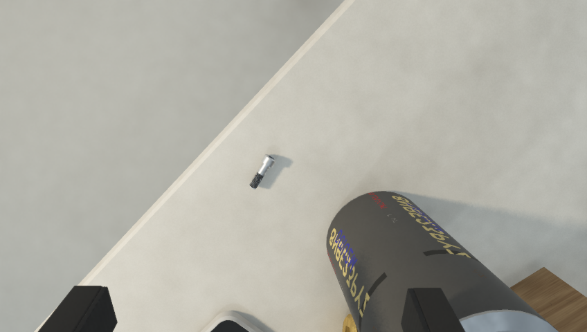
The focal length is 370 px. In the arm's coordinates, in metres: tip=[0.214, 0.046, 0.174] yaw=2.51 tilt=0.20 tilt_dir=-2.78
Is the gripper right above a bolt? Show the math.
Bolt: pixel (262, 170)
Spot straight below the gripper: (254, 188)
Gap right in the image ≈ 0.005 m
Gap up in the image ≈ 0.014 m
Image right, in the arm's axes = (cos(yaw), sin(yaw)) = (cos(2.51), sin(2.51)) = (-0.807, 0.590)
Image up, in the arm's axes = (-sin(yaw), cos(yaw)) = (-0.590, -0.807)
Move = gap right · image right + gap up · image up = 0.005 · (-0.807, 0.590) + 0.014 · (-0.590, -0.807) = (-0.012, -0.008) m
New position = tip + move = (0.214, 0.046) + (-0.012, -0.008) = (0.202, 0.038) m
Length of the move = √((-0.012)² + (-0.008)²) = 0.014 m
Lined up (within 0.02 m)? 0.014 < 0.02, so yes
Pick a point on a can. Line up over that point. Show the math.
Can: pixel (411, 255)
Spot straight below the gripper: (254, 188)
Gap right in the image ≈ 0.066 m
Gap up in the image ≈ -0.005 m
Image right, in the arm's axes = (cos(yaw), sin(yaw)) = (cos(2.51), sin(2.51)) = (-0.807, 0.590)
Image up, in the arm's axes = (-sin(yaw), cos(yaw)) = (-0.590, -0.807)
Move = gap right · image right + gap up · image up = 0.066 · (-0.807, 0.590) + (-0.005) · (-0.590, -0.807) = (-0.050, 0.043) m
New position = tip + move = (0.214, 0.046) + (-0.050, 0.043) = (0.164, 0.089) m
Length of the move = √((-0.050)² + 0.043²) = 0.066 m
Lined up before the move (within 0.02 m)? 0.066 ≥ 0.02, so no
